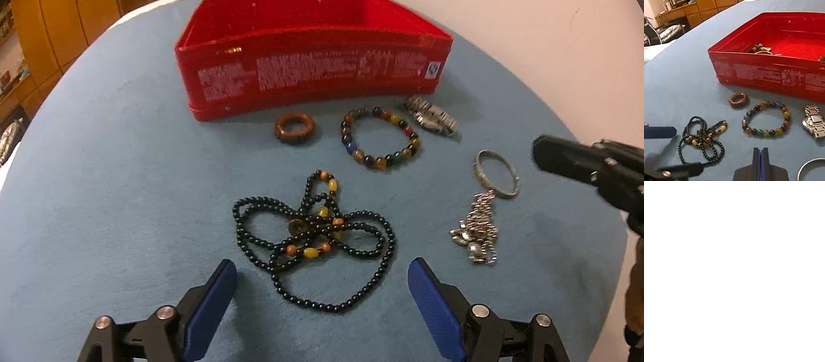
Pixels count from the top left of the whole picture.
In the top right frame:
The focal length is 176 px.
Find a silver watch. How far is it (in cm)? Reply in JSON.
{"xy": [815, 125], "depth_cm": 20.3}
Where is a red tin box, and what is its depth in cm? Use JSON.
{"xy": [788, 78], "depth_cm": 24.1}
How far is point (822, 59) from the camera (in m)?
0.31
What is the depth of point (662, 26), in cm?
222.8
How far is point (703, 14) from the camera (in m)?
2.35
